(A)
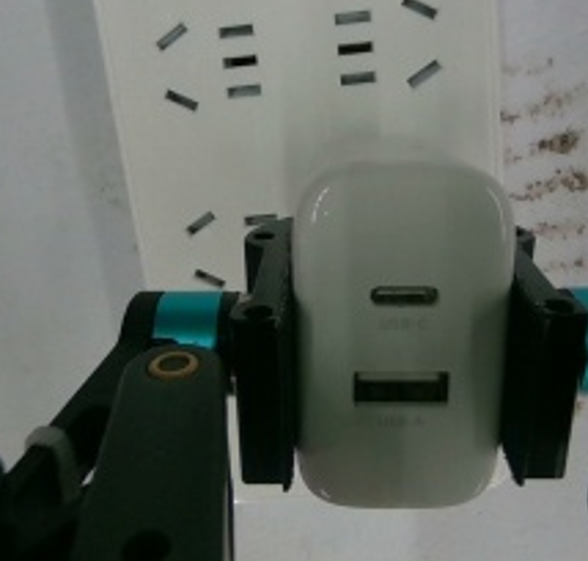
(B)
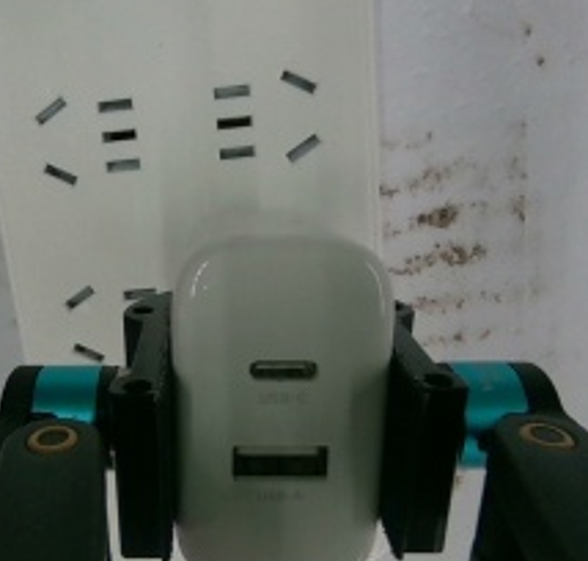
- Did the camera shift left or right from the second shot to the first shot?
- Left.
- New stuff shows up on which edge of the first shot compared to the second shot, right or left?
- Left.
